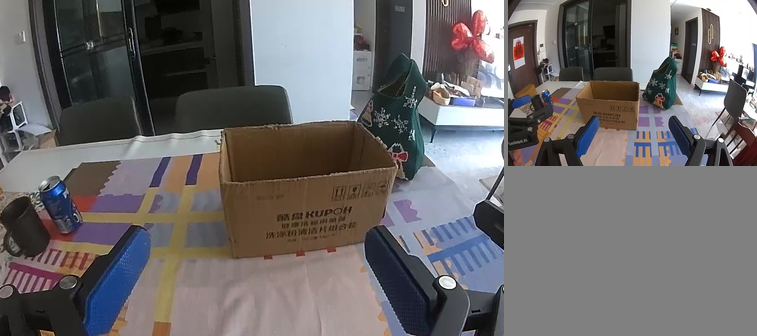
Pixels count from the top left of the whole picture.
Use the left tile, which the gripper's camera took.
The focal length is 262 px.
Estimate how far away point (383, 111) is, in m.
0.466
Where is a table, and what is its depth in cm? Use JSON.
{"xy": [48, 158], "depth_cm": 71.8}
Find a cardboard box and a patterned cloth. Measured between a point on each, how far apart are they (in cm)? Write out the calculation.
Cardboard box: at (305, 192), depth ≈ 31.0 cm
Patterned cloth: at (261, 310), depth ≈ 29.7 cm
Offset in the image plane ≈ 16.8 cm
Depth offset = 31.0 - 29.7 = 1.3 cm
Total distance = √(offset in the image plane² + depth offset²) = √(16.8² + 1.3²) = 16.9 cm
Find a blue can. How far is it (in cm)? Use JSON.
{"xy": [61, 205], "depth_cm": 38.2}
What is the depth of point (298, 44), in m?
1.384
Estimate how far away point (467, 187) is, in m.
1.495
